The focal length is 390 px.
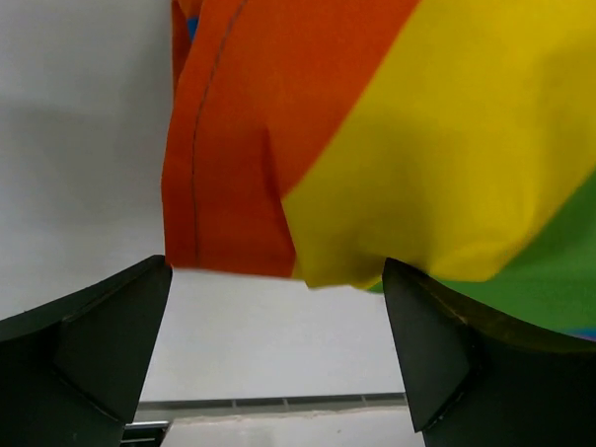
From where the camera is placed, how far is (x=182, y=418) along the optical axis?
0.327 m

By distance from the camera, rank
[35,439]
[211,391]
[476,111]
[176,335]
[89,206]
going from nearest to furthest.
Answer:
[35,439], [476,111], [89,206], [176,335], [211,391]

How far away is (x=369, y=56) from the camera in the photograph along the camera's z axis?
12.2cm

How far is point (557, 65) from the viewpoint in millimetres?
133

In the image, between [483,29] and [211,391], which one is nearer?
[483,29]

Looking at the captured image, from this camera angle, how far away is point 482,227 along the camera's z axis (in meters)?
0.150

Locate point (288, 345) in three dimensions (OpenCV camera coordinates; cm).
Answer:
(-0.7, 8.8, 28.0)

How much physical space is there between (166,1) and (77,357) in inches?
4.00

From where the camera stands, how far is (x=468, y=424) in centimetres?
8.0

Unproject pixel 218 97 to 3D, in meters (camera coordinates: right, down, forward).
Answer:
(-0.025, -0.039, 0.120)

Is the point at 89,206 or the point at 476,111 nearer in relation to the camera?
the point at 476,111

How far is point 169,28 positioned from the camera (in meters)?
0.119

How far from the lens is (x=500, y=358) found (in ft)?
0.219

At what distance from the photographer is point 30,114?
12.8 cm

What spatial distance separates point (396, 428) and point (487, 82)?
45.7 cm

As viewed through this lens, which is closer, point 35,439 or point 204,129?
point 35,439

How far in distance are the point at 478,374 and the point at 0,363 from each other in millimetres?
85

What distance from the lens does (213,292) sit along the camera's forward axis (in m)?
0.217

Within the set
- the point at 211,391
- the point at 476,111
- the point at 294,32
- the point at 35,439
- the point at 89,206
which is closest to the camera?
the point at 35,439

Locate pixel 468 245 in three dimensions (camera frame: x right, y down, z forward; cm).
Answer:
(6.6, 0.8, 15.2)

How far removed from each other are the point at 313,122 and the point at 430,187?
0.166 ft

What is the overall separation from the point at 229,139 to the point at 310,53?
3.7 centimetres

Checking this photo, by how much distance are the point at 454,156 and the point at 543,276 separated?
0.079 m
